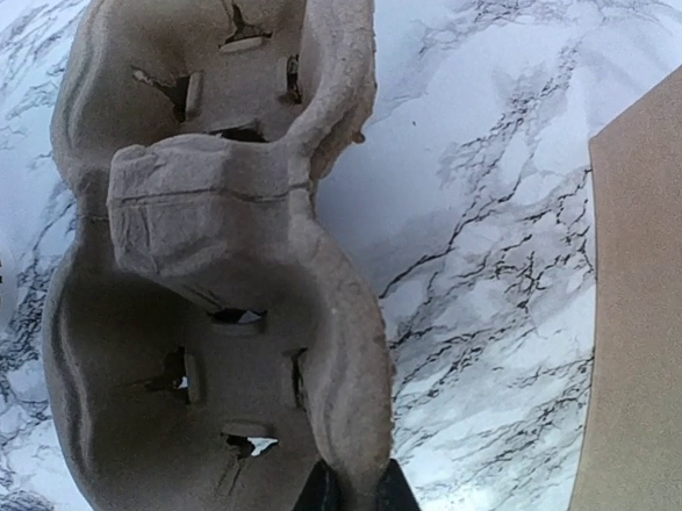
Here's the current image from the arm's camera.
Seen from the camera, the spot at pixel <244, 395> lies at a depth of 116 mm.
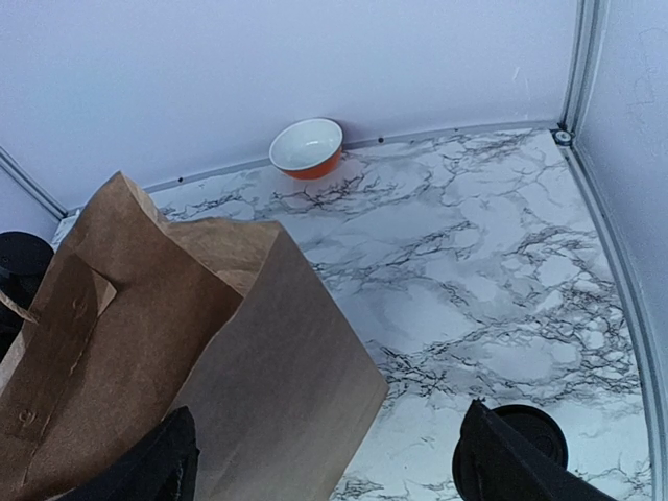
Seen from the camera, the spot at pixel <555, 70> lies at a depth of 442 mm.
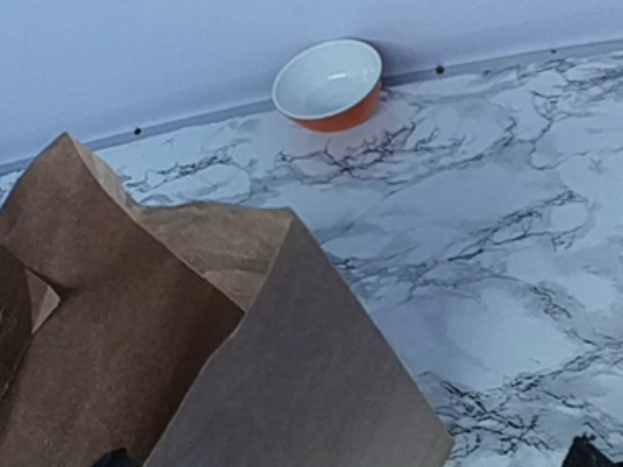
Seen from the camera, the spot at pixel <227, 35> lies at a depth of 610 mm.
